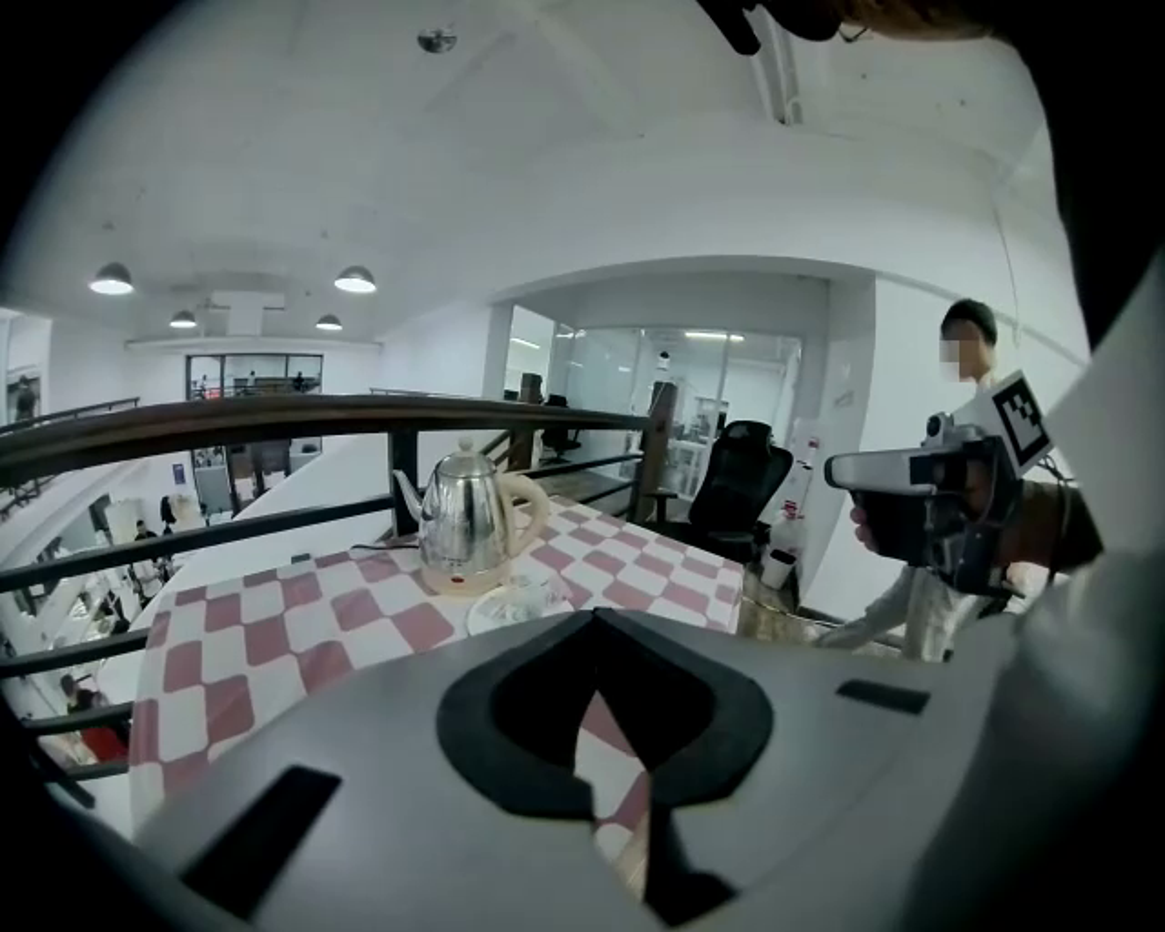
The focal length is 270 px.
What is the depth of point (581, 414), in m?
1.06
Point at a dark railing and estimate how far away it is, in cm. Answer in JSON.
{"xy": [506, 415], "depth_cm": 76.8}
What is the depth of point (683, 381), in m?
3.56
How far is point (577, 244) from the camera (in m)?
1.91
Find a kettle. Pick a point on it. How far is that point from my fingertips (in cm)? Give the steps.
Where the fingertips would meet: at (604, 596), depth ≈ 11.0 cm
Kettle: at (466, 536), depth ≈ 38.3 cm
Forward = object depth - fingertip depth = 38.3 - 11.0 = 27.3 cm
Right of the fingertips ≈ -18.5 cm
Down from the fingertips ≈ 4.4 cm
Total distance = sqrt(forward^2 + right^2 + down^2) = sqrt(27.3^2 + (-18.5)^2 + 4.4^2) = 33.3 cm
